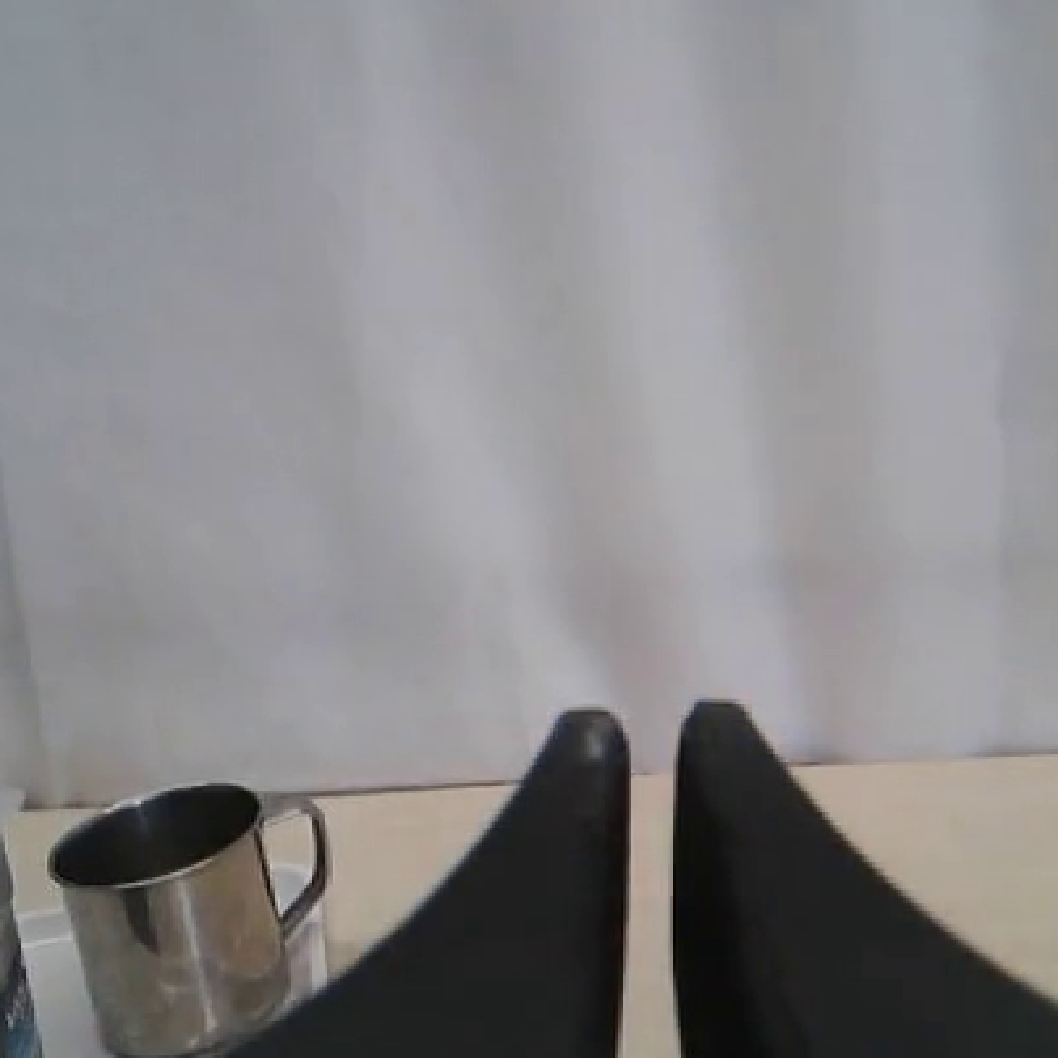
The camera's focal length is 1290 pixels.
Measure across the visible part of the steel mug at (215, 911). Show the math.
Physical span ≈ 12.0 cm
Edge pixels: (80, 952), (328, 877)
Span in pixels = √((328 − 80)² + (952 − 877)²) = 259 px
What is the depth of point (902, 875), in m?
0.646
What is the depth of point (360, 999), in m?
0.069
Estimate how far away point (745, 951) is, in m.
0.076
